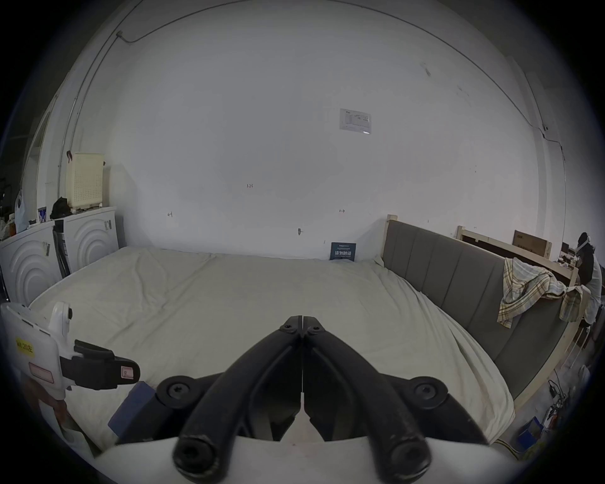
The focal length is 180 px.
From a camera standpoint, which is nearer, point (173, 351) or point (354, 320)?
point (173, 351)

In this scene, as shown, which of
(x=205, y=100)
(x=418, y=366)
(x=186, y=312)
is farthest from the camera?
(x=205, y=100)

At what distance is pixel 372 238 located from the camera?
1.22 meters

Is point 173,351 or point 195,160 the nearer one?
point 173,351

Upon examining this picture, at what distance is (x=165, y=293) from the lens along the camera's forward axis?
0.58 m

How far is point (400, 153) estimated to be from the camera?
1.07 meters

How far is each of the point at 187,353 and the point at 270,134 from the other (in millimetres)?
1198

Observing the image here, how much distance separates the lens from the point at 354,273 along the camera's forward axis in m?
0.94

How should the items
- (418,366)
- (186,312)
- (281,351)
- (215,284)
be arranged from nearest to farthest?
(281,351) → (418,366) → (186,312) → (215,284)

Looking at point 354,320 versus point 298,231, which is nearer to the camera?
point 354,320

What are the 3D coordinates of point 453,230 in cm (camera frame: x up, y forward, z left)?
(10.6, 123.1, -135.6)

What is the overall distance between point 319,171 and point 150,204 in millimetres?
1334

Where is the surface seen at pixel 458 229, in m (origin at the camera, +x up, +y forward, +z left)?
(0.113, 1.215, -1.418)

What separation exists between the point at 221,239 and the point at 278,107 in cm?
98.4

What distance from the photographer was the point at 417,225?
1.21 m

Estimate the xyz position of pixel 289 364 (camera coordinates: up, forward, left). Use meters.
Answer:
(-0.061, 0.076, 0.006)

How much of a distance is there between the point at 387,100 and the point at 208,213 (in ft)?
5.08

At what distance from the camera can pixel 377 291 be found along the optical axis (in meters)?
0.74

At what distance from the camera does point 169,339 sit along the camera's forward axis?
37.6cm

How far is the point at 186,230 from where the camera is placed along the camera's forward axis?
113.8 centimetres

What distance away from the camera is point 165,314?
0.47m

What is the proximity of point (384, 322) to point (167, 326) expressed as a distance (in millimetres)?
719

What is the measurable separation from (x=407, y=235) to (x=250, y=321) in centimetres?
86.1
